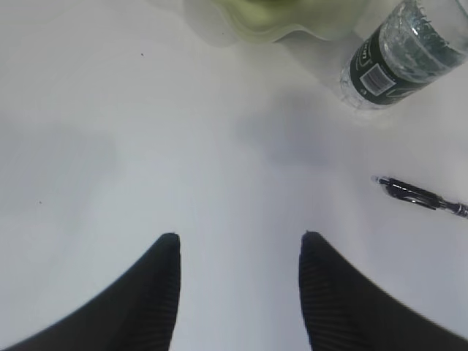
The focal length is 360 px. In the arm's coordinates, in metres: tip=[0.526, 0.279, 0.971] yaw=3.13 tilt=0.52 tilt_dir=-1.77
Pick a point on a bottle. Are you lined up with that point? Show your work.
Bottle: pixel (420, 43)
Going straight down, the gripper lands at: (213, 231)
Gap right in the image ≈ 0.128 m
Gap up in the image ≈ 0.126 m
Image right, in the arm's axes = (cos(yaw), sin(yaw)) = (cos(3.13), sin(3.13)) = (-1.000, 0.012)
Image up, in the arm's axes = (-sin(yaw), cos(yaw)) = (-0.012, -1.000)
Move = gap right * image right + gap up * image up = 0.128 * (-1.000, 0.012) + 0.126 * (-0.012, -1.000) = (-0.130, -0.124) m
Goal = tip + move = (0.526, 0.279) + (-0.130, -0.124) = (0.396, 0.155) m
Length of the move = sqrt((-0.130)^2 + (-0.124)^2) = 0.180 m
Lined up (within 0.02 m)? 0.180 >= 0.02, so no
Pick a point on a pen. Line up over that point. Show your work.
Pen: pixel (400, 190)
Going straight down, the gripper lands at: (213, 231)
Gap right in the image ≈ 0.172 m
Gap up in the image ≈ 0.039 m
Image right, in the arm's axes = (cos(yaw), sin(yaw)) = (cos(3.13), sin(3.13)) = (-1.000, 0.012)
Image up, in the arm's axes = (-sin(yaw), cos(yaw)) = (-0.012, -1.000)
Move = gap right * image right + gap up * image up = 0.172 * (-1.000, 0.012) + 0.039 * (-0.012, -1.000) = (-0.172, -0.037) m
Goal = tip + move = (0.526, 0.279) + (-0.172, -0.037) = (0.354, 0.242) m
Length of the move = sqrt((-0.172)^2 + (-0.037)^2) = 0.176 m
Already lined up (within 0.02 m)? 0.176 >= 0.02, so no
